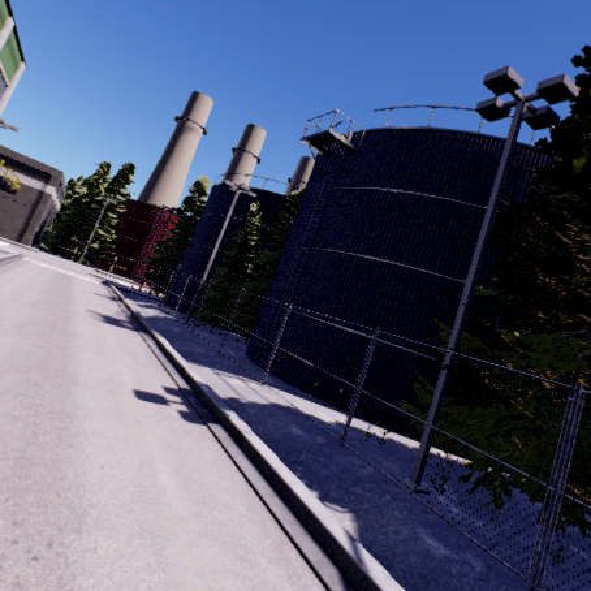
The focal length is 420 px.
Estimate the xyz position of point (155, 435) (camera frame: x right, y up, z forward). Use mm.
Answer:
(-2481, -2450, 7853)

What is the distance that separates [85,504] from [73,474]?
2.24 feet

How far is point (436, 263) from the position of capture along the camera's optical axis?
1603cm

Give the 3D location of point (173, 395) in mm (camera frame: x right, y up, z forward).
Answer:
(-3015, -2423, 10852)

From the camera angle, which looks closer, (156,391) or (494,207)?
(494,207)

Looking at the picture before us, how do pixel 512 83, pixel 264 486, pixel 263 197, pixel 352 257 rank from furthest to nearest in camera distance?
pixel 263 197
pixel 352 257
pixel 512 83
pixel 264 486

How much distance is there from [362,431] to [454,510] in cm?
487

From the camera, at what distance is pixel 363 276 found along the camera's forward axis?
676 inches

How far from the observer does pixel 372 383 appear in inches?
635

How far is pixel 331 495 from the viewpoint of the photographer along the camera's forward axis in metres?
8.46

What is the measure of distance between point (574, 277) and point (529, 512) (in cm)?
666

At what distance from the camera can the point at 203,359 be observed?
57.7 ft

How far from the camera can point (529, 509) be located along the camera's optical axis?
37.2ft

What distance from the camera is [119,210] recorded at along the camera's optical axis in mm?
63650

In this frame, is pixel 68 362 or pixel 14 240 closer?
pixel 68 362

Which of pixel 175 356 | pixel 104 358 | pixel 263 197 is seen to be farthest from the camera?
pixel 263 197

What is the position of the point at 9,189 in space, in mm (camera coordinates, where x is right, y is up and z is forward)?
(-23264, 8810, 34279)

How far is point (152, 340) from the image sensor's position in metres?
17.5

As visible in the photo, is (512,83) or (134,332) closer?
(512,83)

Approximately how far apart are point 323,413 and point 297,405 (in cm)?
97

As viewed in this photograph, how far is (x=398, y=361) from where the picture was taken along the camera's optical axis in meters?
15.9

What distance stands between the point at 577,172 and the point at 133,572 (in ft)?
36.3

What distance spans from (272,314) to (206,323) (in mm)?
15219
